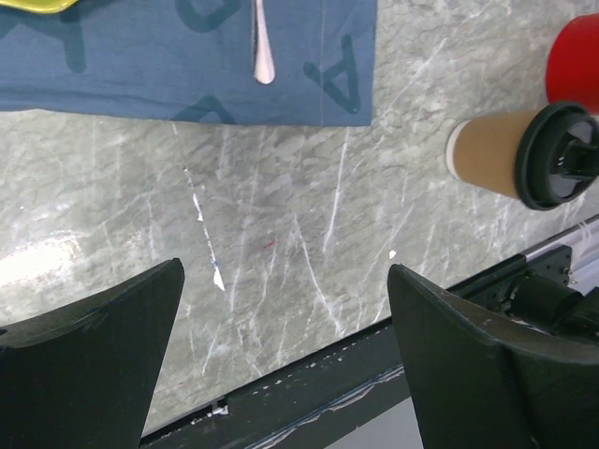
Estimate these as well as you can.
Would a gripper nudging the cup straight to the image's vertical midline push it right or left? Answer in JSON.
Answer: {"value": "left"}
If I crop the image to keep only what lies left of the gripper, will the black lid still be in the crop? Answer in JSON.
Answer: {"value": "no"}
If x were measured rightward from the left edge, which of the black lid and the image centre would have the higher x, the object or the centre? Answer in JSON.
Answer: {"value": "the object"}
